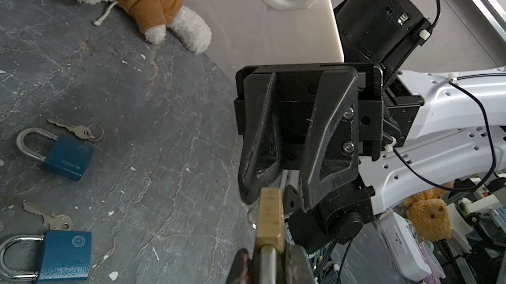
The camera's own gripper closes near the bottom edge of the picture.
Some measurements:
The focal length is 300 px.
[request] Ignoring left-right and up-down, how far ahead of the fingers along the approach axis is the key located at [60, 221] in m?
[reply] 0.129
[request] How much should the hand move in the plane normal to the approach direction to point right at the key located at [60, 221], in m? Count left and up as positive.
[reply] [0.182, -0.118]
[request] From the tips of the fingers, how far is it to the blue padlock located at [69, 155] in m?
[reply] 0.276
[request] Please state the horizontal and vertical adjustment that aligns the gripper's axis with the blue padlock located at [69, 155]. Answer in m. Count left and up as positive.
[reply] [0.193, -0.087]
